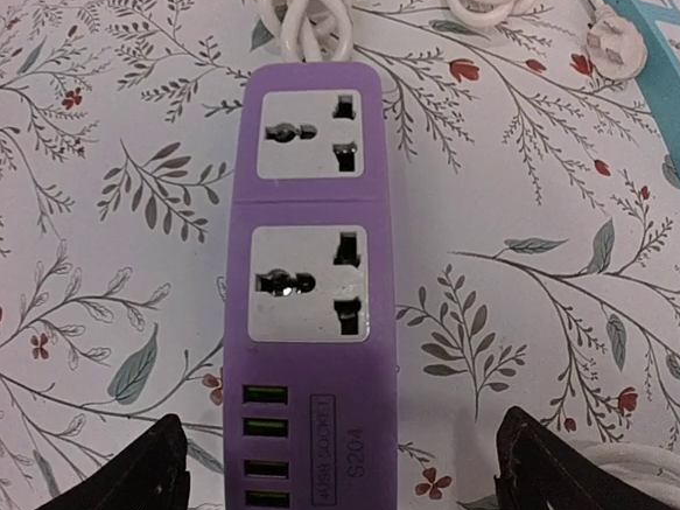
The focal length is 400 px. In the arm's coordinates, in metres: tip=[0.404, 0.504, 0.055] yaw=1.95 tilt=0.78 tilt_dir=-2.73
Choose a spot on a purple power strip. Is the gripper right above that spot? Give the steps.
Purple power strip: at (336, 412)
Going straight down, the gripper lands at: (341, 434)
Error right in the picture: about -0.001 m
Error up in the picture: about 0.007 m
Picture right, in the arm's axes = (cos(yaw), sin(yaw)) = (cos(1.95), sin(1.95)) = (-0.370, 0.929)
Picture up, in the arm's axes = (-sin(yaw), cos(yaw)) = (-0.929, -0.370)
Move = error right * picture right + error up * picture up = -0.001 * (-0.370, 0.929) + 0.007 * (-0.929, -0.370) = (-0.006, -0.004) m
Target = tip + move = (0.404, 0.504) + (-0.006, -0.004) = (0.398, 0.500) m
Length of the move = sqrt((-0.006)^2 + (-0.004)^2) = 0.007 m
Lined up (within 0.02 m)? 0.007 < 0.02, so yes
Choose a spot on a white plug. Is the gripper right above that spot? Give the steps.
White plug: at (618, 53)
Going straight down, the gripper lands at: (341, 434)
Error right in the picture: about 0.145 m
Error up in the picture: about 0.154 m
Picture right, in the arm's axes = (cos(yaw), sin(yaw)) = (cos(1.95), sin(1.95)) = (-0.370, 0.929)
Picture up, in the arm's axes = (-sin(yaw), cos(yaw)) = (-0.929, -0.370)
Move = error right * picture right + error up * picture up = 0.145 * (-0.370, 0.929) + 0.154 * (-0.929, -0.370) = (-0.197, 0.078) m
Target = tip + move = (0.404, 0.504) + (-0.197, 0.078) = (0.207, 0.582) m
Length of the move = sqrt((-0.197)^2 + 0.078^2) = 0.212 m
Lined up (within 0.02 m)? 0.212 >= 0.02, so no
